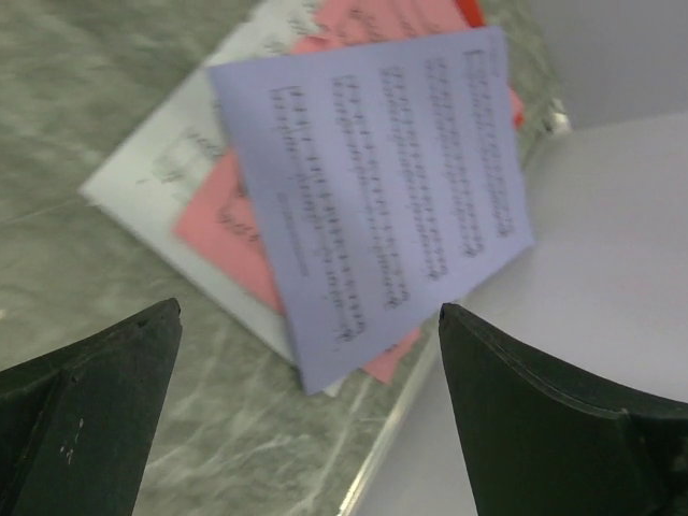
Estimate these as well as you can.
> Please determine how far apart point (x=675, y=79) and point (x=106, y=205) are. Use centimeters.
Approximately 51.8cm
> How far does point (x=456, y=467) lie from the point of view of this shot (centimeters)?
Approximately 36.2cm
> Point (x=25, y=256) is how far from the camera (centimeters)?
Approximately 20.3cm
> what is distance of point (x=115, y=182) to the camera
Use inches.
Approximately 8.8in
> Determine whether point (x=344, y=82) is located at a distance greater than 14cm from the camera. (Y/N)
Y
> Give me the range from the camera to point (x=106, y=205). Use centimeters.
Approximately 22.3cm
